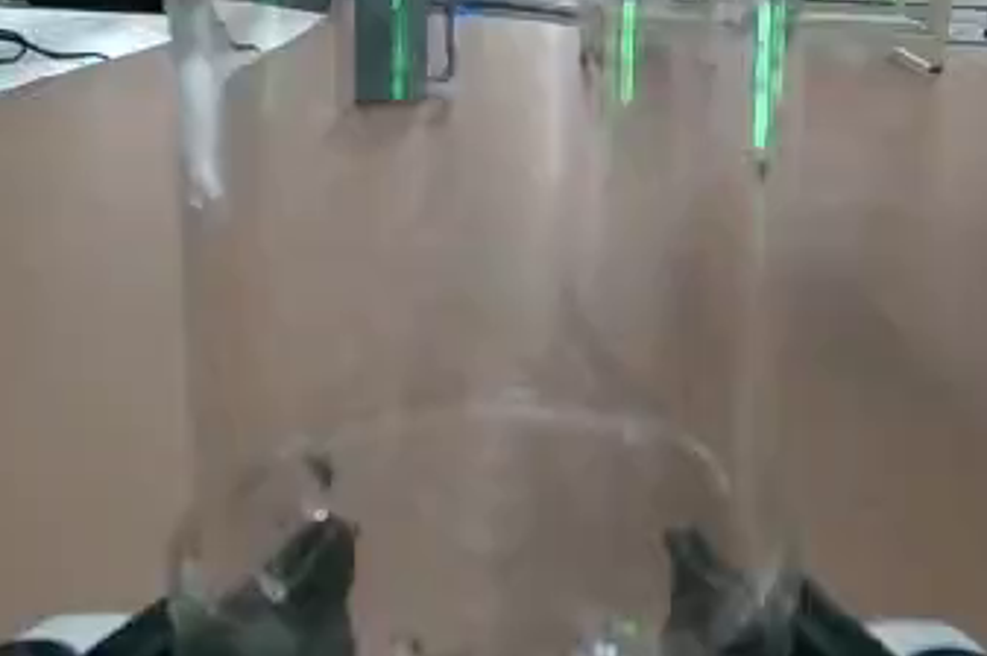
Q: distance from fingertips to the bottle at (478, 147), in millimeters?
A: Distance is 87 millimeters.
